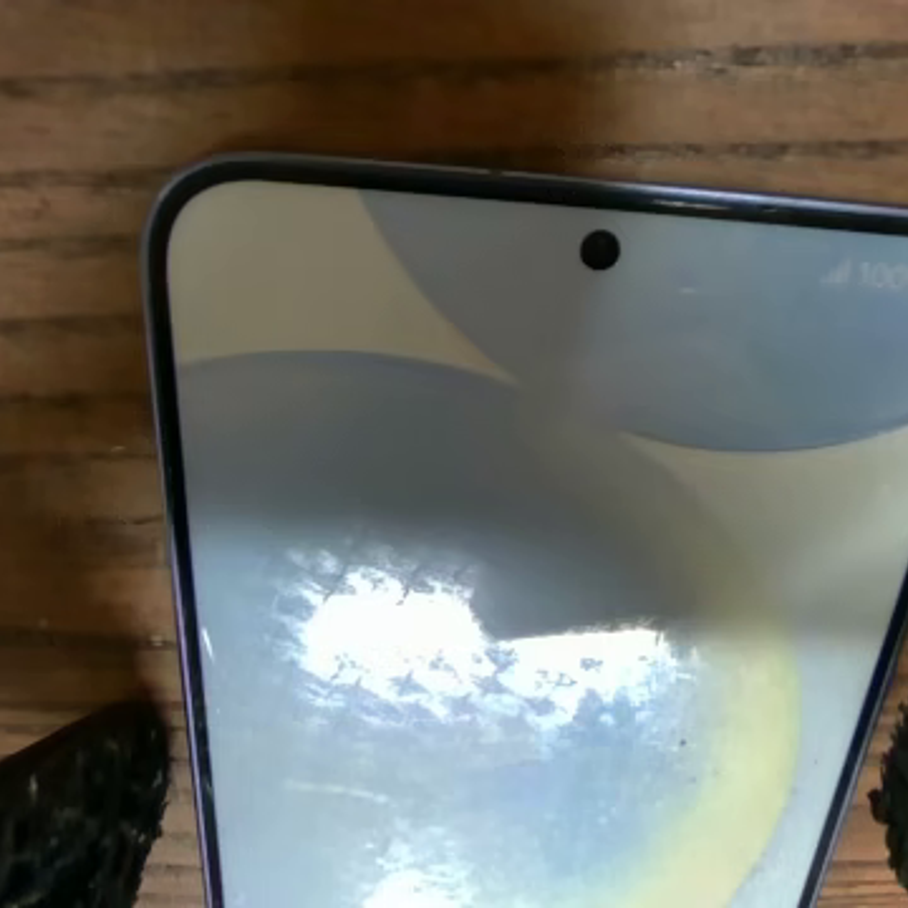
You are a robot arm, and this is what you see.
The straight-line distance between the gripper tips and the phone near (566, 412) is 0.041 m.
